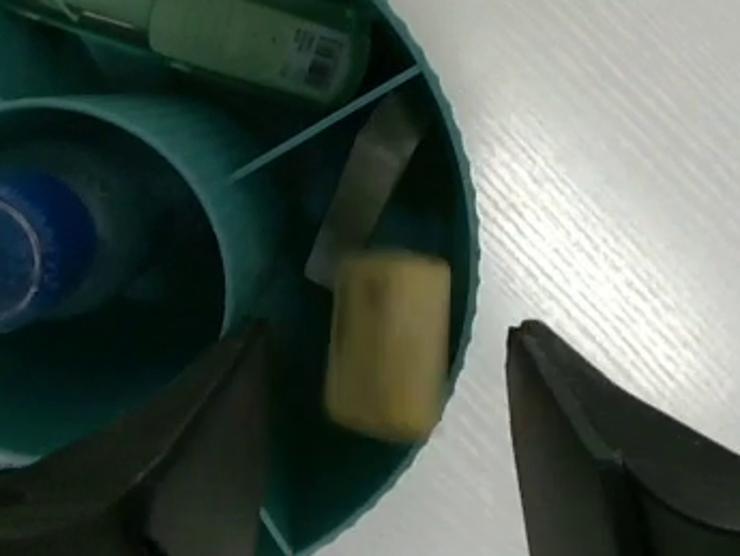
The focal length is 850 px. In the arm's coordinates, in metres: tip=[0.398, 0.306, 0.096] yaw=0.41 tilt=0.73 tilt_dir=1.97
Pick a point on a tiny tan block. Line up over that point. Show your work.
Tiny tan block: pixel (393, 295)
Spot straight below the gripper: (390, 326)
Error right in the picture ~ 0.000 m
Error up in the picture ~ 0.005 m
Picture right, in the arm's axes = (cos(yaw), sin(yaw)) = (cos(0.41), sin(0.41)) = (0.917, 0.399)
Picture up, in the arm's axes = (-sin(yaw), cos(yaw)) = (-0.399, 0.917)
Move = error right * picture right + error up * picture up = 0.000 * (0.917, 0.399) + 0.005 * (-0.399, 0.917) = (-0.002, 0.005) m
Goal = tip + move = (0.398, 0.306) + (-0.002, 0.005) = (0.396, 0.311) m
Length of the move = sqrt((-0.002)**2 + 0.005**2) = 0.005 m
Lined up to begin with (within 0.02 m)? 0.005 < 0.02, so yes
